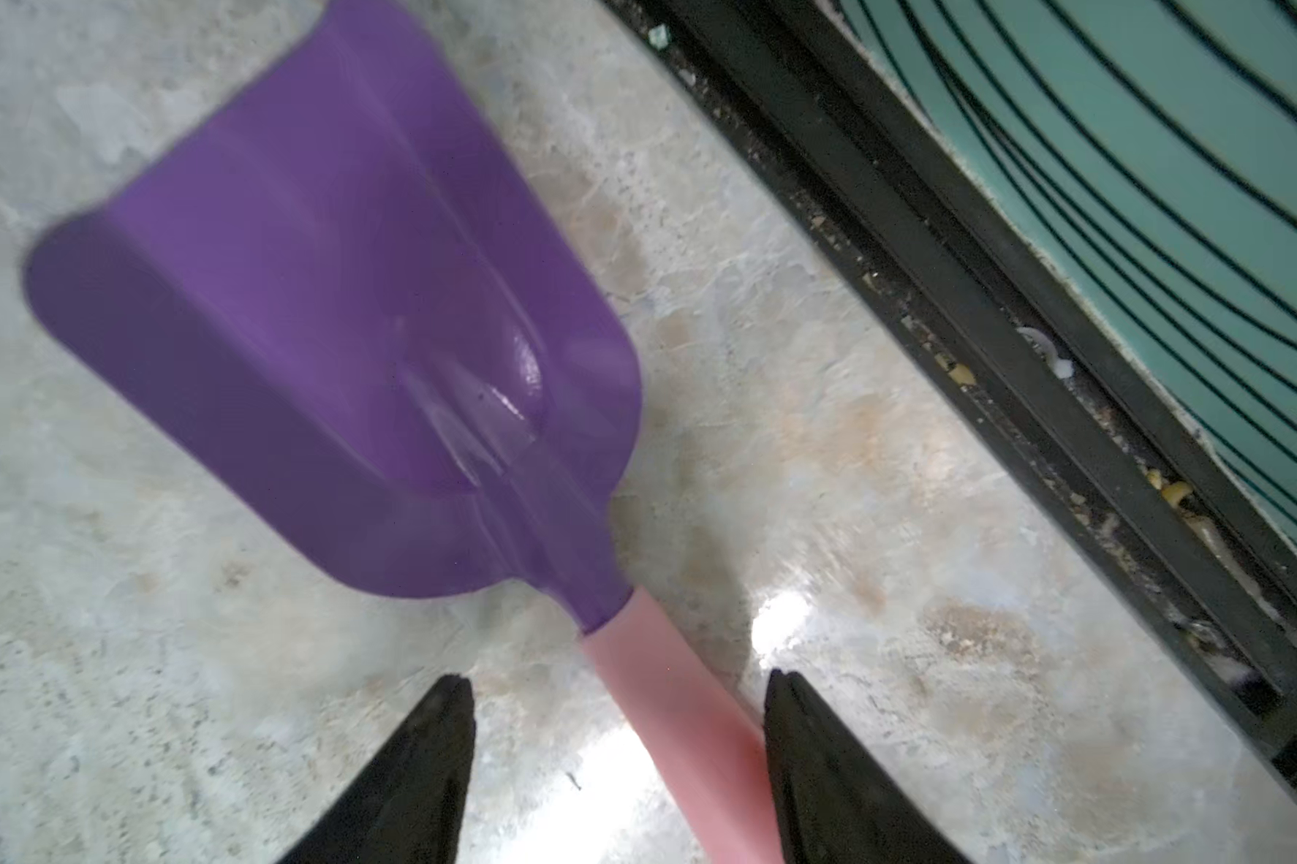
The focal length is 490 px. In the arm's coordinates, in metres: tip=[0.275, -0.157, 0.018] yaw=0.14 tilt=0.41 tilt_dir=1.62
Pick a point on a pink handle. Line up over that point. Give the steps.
Pink handle: pixel (705, 743)
Where the gripper would land: (606, 703)
Offset right in the image ≈ 0.018 m
Offset up in the image ≈ -0.004 m
Image right, in the arm's axes = (cos(yaw), sin(yaw)) = (cos(0.14), sin(0.14)) = (0.990, 0.140)
Image up, in the arm's axes = (-sin(yaw), cos(yaw)) = (-0.140, 0.990)
Move = offset right × image right + offset up × image up = 0.018 × (0.990, 0.140) + (-0.004) × (-0.140, 0.990) = (0.018, -0.001) m
Target = tip + move = (0.275, -0.157) + (0.018, -0.001) = (0.293, -0.158) m
Length of the move = √(0.018² + (-0.001)²) = 0.018 m
Lined up before moving (within 0.02 m)? 0.018 < 0.02, so yes
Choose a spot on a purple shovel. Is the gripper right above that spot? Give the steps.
Purple shovel: pixel (329, 295)
Where the gripper would land: (606, 703)
Offset right in the image ≈ -0.054 m
Offset up in the image ≈ 0.074 m
Image right, in the arm's axes = (cos(yaw), sin(yaw)) = (cos(0.14), sin(0.14)) = (0.990, 0.140)
Image up, in the arm's axes = (-sin(yaw), cos(yaw)) = (-0.140, 0.990)
Move = offset right × image right + offset up × image up = -0.054 × (0.990, 0.140) + 0.074 × (-0.140, 0.990) = (-0.064, 0.066) m
Target = tip + move = (0.275, -0.157) + (-0.064, 0.066) = (0.211, -0.091) m
Length of the move = √((-0.064)² + 0.066²) = 0.092 m
Lined up (within 0.02 m)? 0.092 ≥ 0.02, so no
